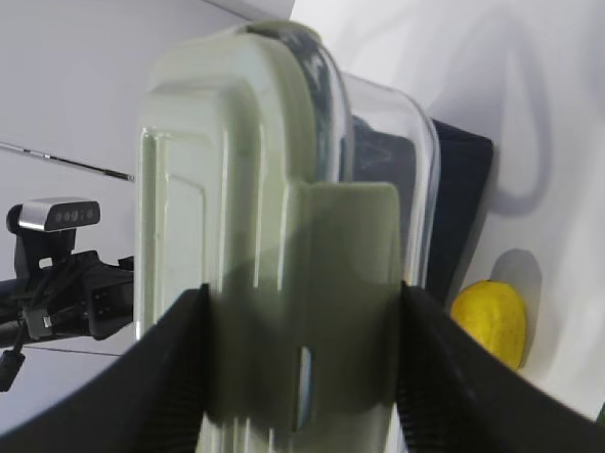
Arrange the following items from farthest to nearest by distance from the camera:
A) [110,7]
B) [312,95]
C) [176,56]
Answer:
[110,7] → [176,56] → [312,95]

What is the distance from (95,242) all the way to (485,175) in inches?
41.62

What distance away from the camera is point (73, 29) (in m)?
1.13

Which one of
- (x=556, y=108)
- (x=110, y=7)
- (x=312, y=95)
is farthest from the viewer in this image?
(x=110, y=7)

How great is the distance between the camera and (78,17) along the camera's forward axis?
112.6 cm

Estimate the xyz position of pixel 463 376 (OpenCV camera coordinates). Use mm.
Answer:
(25, 23, 79)

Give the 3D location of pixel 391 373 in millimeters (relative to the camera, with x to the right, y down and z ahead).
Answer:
(19, 31, 108)

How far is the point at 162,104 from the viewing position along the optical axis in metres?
0.13

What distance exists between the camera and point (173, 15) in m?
1.18

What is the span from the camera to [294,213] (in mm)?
90

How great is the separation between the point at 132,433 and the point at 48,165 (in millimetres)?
1265

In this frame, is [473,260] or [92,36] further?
[92,36]

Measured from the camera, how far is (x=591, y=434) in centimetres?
6.4

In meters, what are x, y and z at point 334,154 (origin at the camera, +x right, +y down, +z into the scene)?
(0.006, -0.014, 0.095)

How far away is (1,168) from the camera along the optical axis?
114.9cm

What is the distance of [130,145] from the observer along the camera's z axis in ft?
4.03

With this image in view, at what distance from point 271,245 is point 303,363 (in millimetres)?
23

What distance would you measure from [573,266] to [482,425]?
295 millimetres

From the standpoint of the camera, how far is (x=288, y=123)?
92mm

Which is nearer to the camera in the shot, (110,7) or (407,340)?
(407,340)

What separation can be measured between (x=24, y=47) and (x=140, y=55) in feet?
0.80

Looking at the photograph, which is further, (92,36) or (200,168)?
(92,36)
